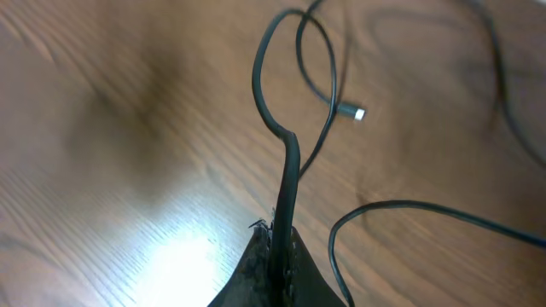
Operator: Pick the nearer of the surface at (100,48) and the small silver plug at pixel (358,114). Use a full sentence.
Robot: Weighing the surface at (100,48) against the small silver plug at pixel (358,114) for camera distance, the nearer is the small silver plug at pixel (358,114).
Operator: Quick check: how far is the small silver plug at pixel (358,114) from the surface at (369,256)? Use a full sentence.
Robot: The segment joining the small silver plug at pixel (358,114) and the surface at (369,256) has a length of 14.5 cm.
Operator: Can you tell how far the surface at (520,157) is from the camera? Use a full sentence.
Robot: The range from the camera to the surface at (520,157) is 26.9 cm.
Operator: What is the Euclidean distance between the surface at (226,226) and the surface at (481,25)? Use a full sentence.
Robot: The Euclidean distance from the surface at (226,226) to the surface at (481,25) measures 34.3 cm.
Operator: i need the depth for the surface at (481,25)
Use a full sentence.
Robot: The surface at (481,25) sits 28.8 cm from the camera.
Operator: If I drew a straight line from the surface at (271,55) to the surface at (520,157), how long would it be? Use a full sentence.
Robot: The distance of the surface at (271,55) from the surface at (520,157) is about 27.3 cm.
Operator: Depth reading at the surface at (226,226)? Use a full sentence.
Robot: From the viewpoint of this photo, the surface at (226,226) is 29.6 cm away.
